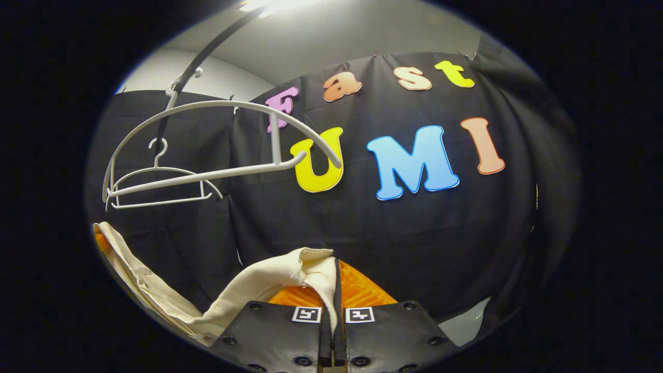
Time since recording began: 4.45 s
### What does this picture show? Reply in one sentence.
A fisheye view shows a gripper holding cream-coloured fabric near pale hangers on a rail, with colourful letters spelling "Fast UMI" on a black cloth backdrop.

### Work out how far the black cloth booth wall at column 414, row 243 is from the camera's viewpoint. A rough figure will do.
0.58 m.

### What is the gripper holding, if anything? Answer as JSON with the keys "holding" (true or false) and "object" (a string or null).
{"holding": true, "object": "cream-coloured fabric"}

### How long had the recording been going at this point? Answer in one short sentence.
The recording had been going for 4.45 seconds.

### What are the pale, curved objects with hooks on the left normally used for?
Hanging up clothes

### Relative to the spot at column 341, row 211, how far back does the spot at column 254, row 88 sit? A rough figure will do.
1.02 m.

